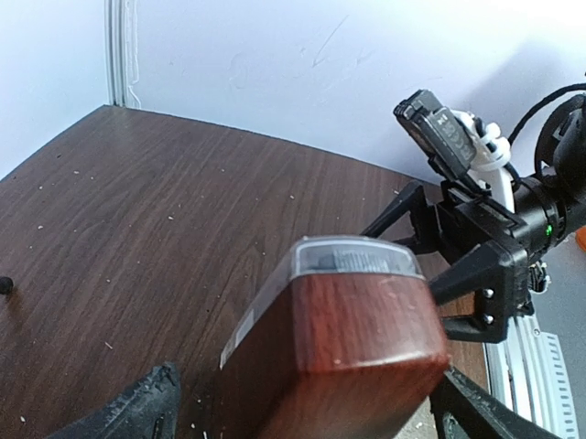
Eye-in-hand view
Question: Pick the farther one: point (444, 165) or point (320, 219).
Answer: Point (320, 219) sits farther back.

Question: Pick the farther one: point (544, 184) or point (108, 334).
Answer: Point (108, 334) sits farther back.

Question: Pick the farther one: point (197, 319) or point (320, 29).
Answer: Point (320, 29) sits farther back.

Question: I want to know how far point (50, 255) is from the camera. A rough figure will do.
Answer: Close to 0.26 meters.

